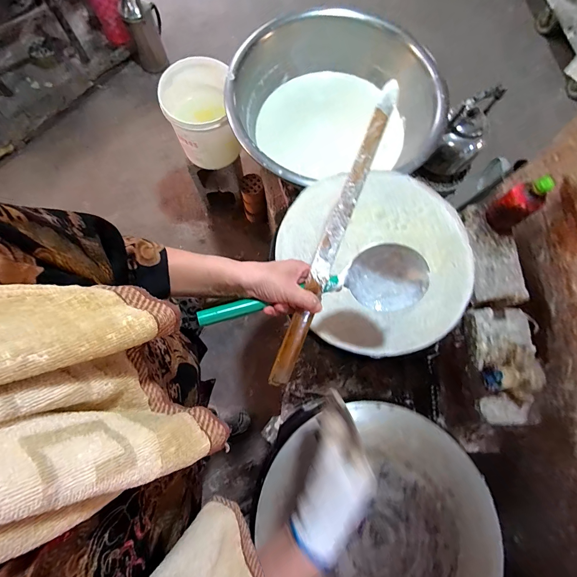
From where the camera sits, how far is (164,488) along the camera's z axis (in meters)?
0.270

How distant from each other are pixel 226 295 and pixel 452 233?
48.8 cm

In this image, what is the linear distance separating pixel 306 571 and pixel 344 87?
3.966 feet

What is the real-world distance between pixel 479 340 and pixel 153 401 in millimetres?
715

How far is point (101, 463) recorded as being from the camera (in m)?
0.151

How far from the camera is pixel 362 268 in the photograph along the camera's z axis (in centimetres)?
46.6

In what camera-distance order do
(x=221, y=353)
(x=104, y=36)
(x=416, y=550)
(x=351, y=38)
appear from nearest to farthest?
1. (x=416, y=550)
2. (x=351, y=38)
3. (x=221, y=353)
4. (x=104, y=36)

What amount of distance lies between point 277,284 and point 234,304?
63 mm

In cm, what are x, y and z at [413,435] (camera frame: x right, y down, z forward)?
(22.0, 25.8, 54.9)

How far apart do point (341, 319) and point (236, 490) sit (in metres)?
1.132

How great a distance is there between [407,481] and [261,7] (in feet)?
8.625

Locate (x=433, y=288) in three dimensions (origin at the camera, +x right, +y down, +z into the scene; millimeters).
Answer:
(284, -1, 603)

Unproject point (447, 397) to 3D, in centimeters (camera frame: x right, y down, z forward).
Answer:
(44.8, 30.5, 87.6)

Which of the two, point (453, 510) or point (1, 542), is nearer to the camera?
point (1, 542)

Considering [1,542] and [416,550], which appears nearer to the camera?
[1,542]

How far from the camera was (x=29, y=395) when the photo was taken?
0.146 metres

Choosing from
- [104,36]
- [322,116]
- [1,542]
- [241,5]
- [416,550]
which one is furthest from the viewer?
[241,5]

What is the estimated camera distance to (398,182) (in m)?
0.658

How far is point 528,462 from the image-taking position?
2.892 ft

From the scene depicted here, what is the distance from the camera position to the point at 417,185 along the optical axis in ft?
2.174

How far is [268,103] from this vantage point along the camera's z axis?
3.458ft

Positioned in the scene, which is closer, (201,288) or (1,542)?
(1,542)

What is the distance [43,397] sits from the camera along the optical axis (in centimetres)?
15.1
